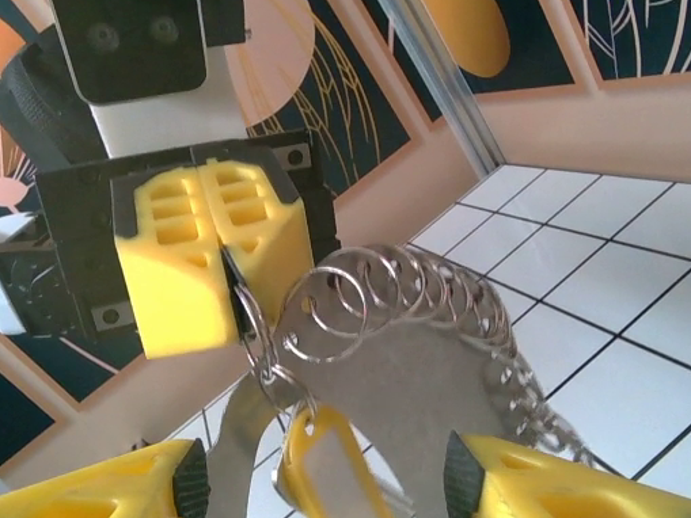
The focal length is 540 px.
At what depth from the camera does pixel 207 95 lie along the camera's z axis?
0.186 m

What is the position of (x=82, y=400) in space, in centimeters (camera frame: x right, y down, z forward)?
(-39.5, 21.3, 77.7)

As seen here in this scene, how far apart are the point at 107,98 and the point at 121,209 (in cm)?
5.0

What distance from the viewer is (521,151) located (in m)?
0.843

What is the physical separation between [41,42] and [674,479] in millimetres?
435

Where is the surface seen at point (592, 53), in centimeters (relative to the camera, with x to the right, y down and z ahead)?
(26.9, -22.5, 60.2)

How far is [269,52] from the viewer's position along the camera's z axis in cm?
76.7

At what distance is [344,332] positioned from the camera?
0.410 ft

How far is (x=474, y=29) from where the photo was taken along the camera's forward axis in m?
0.738

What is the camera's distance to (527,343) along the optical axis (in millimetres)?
524

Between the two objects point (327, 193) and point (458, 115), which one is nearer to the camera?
point (327, 193)

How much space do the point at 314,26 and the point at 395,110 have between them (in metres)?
0.177

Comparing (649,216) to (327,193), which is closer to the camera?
(327,193)

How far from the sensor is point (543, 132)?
0.767 metres

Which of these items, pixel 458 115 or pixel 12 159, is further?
pixel 458 115

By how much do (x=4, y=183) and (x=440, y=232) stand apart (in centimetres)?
60.6

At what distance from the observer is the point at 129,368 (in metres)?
0.791

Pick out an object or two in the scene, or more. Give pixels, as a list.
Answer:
- yellow key tag (335, 479)
- keyring (403, 286)
